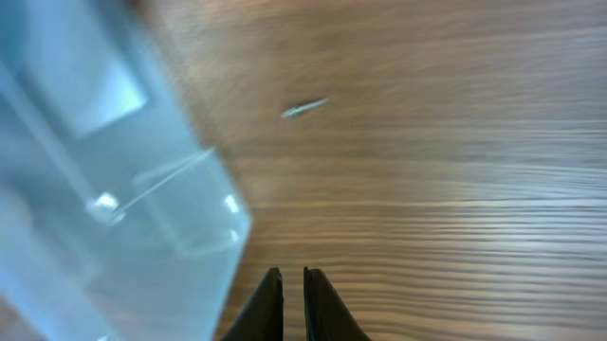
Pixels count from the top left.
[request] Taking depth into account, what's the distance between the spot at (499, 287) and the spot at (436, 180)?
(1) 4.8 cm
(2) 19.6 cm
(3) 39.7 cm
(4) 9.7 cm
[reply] 4
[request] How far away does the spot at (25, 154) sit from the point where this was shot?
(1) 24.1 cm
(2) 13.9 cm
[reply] 1
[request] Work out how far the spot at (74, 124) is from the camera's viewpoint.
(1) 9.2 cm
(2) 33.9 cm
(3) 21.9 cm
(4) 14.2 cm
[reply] 3
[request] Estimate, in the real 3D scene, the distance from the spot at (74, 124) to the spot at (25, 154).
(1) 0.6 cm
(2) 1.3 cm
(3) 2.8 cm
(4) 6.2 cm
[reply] 4
